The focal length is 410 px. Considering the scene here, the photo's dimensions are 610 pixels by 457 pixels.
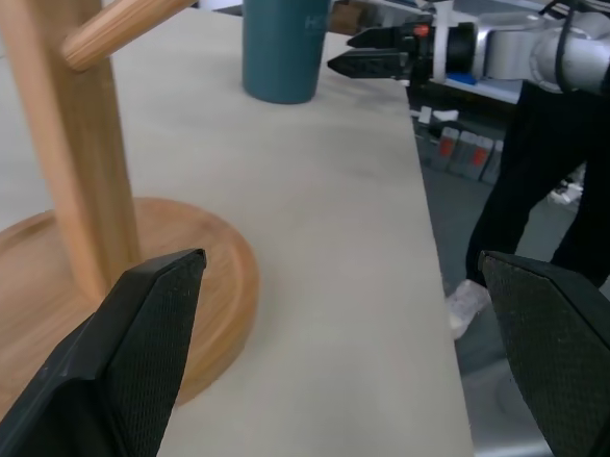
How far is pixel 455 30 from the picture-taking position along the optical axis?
1.277 ft

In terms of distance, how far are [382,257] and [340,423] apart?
0.364ft

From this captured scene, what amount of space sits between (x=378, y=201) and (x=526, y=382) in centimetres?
22.3

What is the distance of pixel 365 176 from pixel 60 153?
0.23m

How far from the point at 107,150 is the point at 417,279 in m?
0.17

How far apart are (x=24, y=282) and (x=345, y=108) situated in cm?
32.8

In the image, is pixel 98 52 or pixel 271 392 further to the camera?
pixel 271 392

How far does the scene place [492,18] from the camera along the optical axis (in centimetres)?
38.5

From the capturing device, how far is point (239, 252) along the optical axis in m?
0.21

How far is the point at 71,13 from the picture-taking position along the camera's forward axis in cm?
11.1

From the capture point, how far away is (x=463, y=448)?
0.520ft

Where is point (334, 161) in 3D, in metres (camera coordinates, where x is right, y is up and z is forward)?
(0.024, 0.054, 0.333)

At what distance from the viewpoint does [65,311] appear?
17.2cm

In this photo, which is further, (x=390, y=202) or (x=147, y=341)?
(x=390, y=202)

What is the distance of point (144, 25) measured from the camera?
0.321ft

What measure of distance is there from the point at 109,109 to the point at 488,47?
365 mm

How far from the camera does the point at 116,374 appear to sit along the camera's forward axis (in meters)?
0.06

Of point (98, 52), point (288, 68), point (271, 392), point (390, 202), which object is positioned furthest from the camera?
point (288, 68)

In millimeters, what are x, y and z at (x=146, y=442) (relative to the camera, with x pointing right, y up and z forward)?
(-27, -36, 68)

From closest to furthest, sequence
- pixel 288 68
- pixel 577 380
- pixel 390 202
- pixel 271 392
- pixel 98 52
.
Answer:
pixel 577 380 → pixel 98 52 → pixel 271 392 → pixel 390 202 → pixel 288 68

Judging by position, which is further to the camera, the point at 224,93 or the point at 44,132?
the point at 224,93

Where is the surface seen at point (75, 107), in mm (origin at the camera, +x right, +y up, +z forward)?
(-69, 36, 123)

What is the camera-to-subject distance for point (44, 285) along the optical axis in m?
0.18
